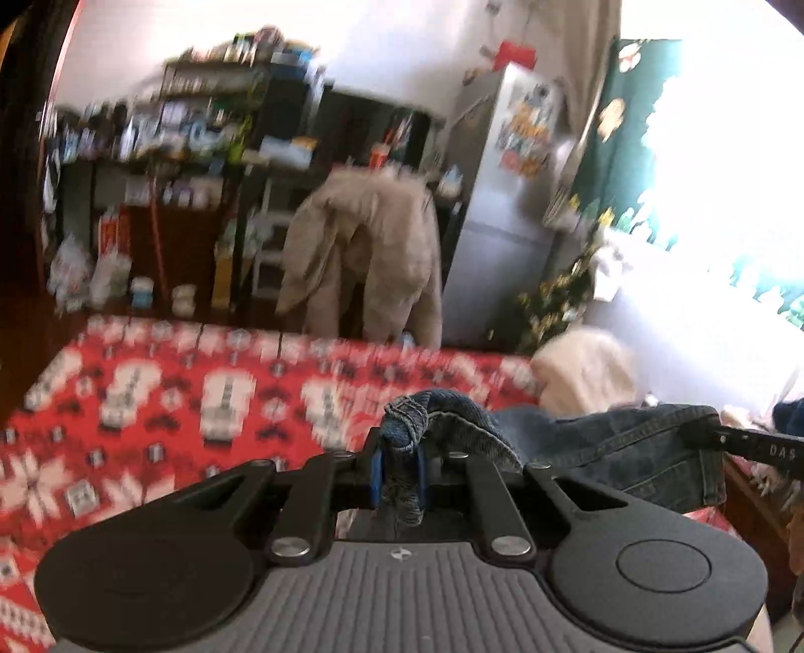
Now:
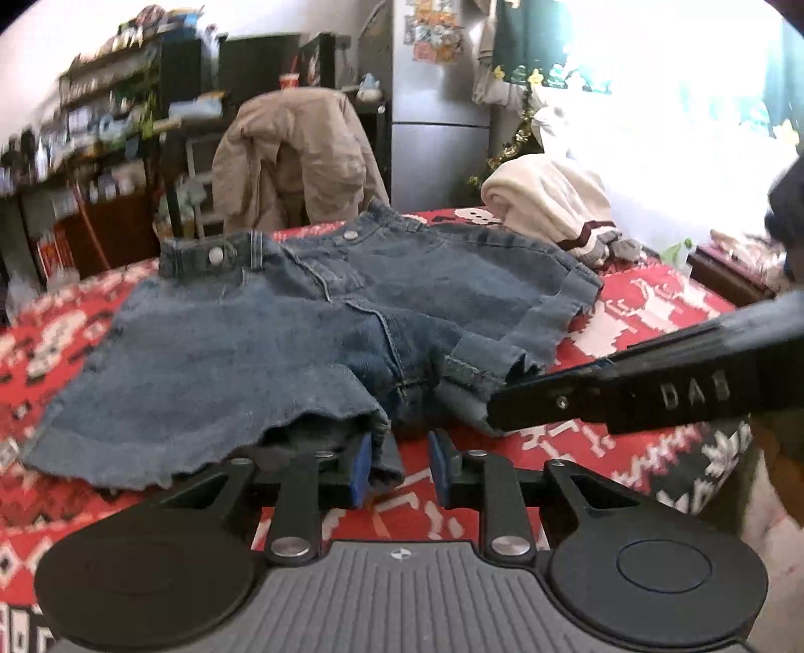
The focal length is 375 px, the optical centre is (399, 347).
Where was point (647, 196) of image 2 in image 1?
[676, 356]
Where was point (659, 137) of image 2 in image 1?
[701, 304]
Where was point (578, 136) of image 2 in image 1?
[629, 281]
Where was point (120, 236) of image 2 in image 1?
[181, 246]
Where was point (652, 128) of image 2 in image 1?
[698, 294]
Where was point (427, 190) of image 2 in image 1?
[479, 295]
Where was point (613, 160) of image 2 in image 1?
[654, 314]
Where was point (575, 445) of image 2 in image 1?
hidden
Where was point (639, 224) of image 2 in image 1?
[661, 380]
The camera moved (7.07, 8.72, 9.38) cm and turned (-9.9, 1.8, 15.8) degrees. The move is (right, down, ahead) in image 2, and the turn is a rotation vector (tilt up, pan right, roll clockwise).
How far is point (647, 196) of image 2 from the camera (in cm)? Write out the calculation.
Match in image 1: (676, 356)
Lens distortion: too large to triangulate
Depth: about 96.7 cm
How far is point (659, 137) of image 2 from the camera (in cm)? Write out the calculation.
Match in image 1: (701, 304)
Lens distortion: too large to triangulate
Depth: about 81.4 cm
